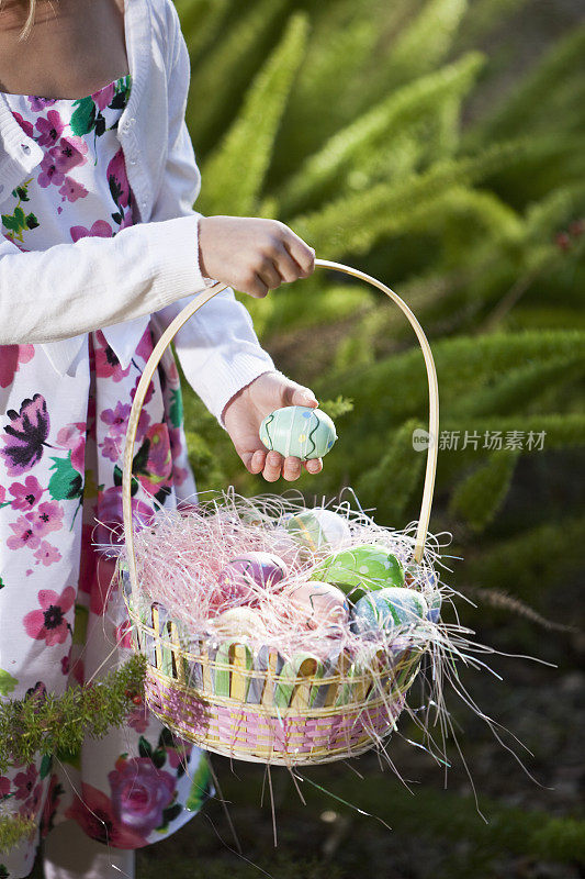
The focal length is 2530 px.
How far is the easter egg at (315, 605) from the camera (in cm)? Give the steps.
Edges: (292, 605), (348, 605)
Real size ≈ 3.9 cm
Size in pixels = 348 - 292 = 56 px
Depth = focal length · real size / size in pixels = 2530 · 3.9 / 56 = 176.2 cm
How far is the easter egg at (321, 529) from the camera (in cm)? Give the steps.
Edges: (284, 527), (349, 527)
Real size ≈ 4.8 cm
Size in pixels = 349 - 284 = 65 px
Depth = focal length · real size / size in pixels = 2530 · 4.8 / 65 = 186.8 cm
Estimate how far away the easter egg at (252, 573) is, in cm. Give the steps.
Edges: (220, 588), (282, 560)
Real size ≈ 4.9 cm
Size in pixels = √((282 - 220)² + (588 - 560)²) = 68 px
Depth = focal length · real size / size in pixels = 2530 · 4.9 / 68 = 182.3 cm
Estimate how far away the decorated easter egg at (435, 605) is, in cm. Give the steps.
Edges: (435, 590), (435, 623)
Real size ≈ 2.3 cm
Size in pixels = 623 - 590 = 33 px
Depth = focal length · real size / size in pixels = 2530 · 2.3 / 33 = 176.3 cm
